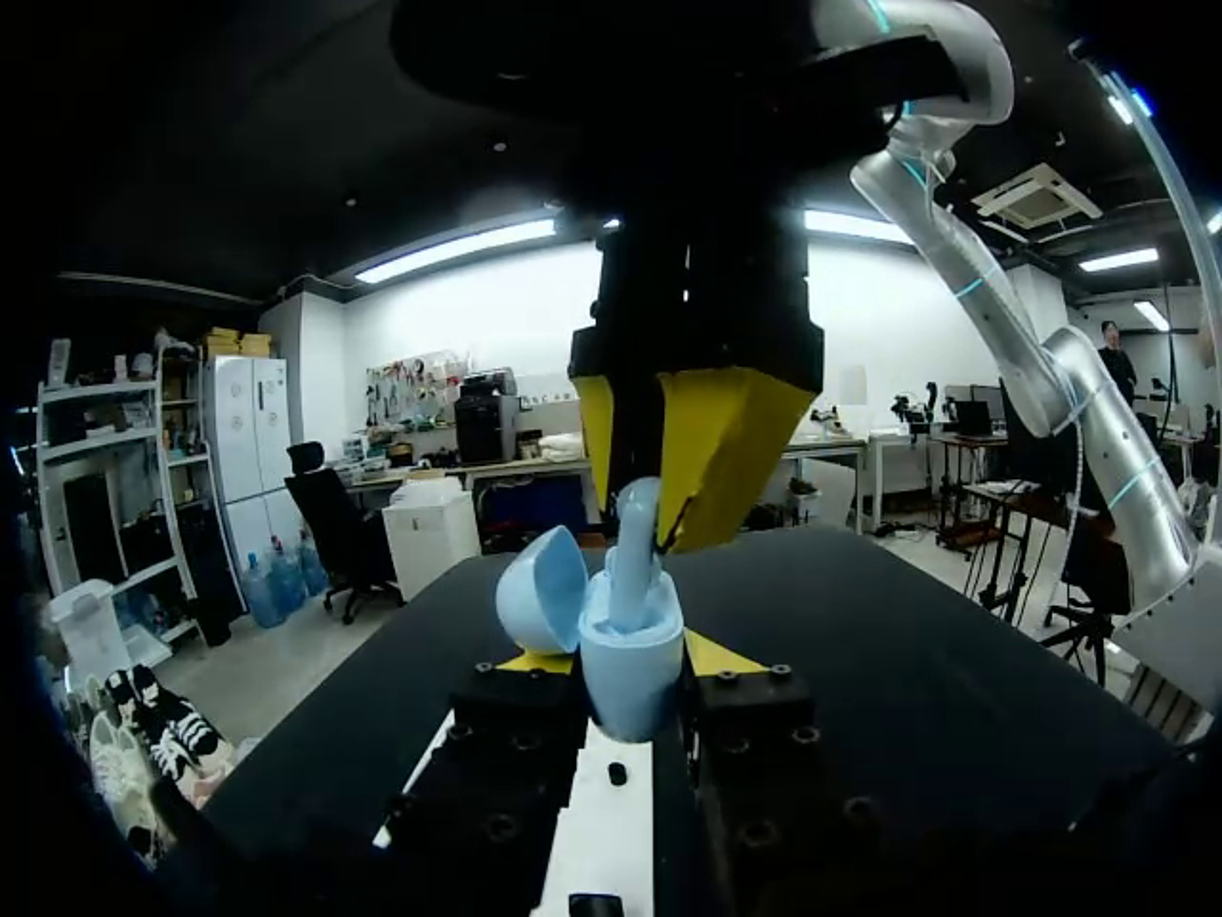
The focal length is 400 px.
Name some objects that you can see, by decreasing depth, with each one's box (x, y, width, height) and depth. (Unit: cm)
1. white storage bin: [798, 458, 57, 67], 259.7 cm
2. blue water bottle: [300, 529, 28, 67], 216.4 cm
3. white storage bin: [382, 480, 99, 120], 196.8 cm
4. black office chair: [286, 443, 117, 182], 192.6 cm

